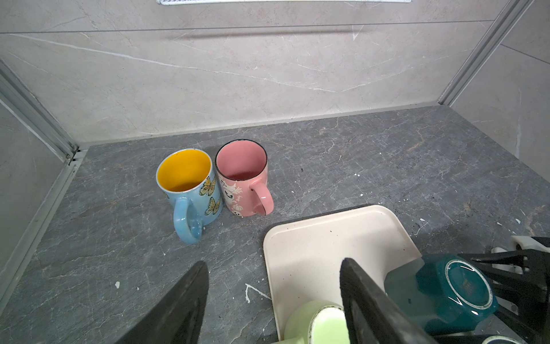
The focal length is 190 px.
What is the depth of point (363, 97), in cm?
62.5
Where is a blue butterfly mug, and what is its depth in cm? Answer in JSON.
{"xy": [190, 191], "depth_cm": 28.1}
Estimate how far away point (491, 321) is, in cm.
29.2
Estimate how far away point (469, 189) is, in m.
0.450
